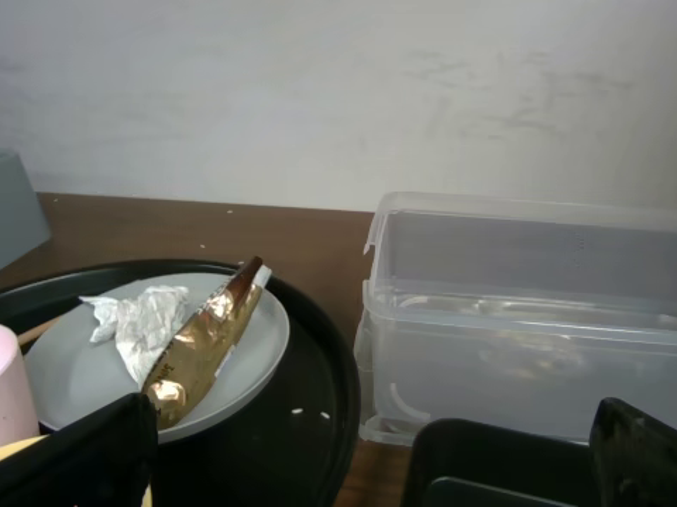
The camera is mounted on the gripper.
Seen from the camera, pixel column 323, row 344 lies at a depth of 37 centimetres.
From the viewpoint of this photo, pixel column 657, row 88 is 48 centimetres away.
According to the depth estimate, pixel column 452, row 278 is 43 centimetres from the camera.
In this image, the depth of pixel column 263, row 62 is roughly 56 centimetres.
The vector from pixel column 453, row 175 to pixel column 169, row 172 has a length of 39 centimetres.
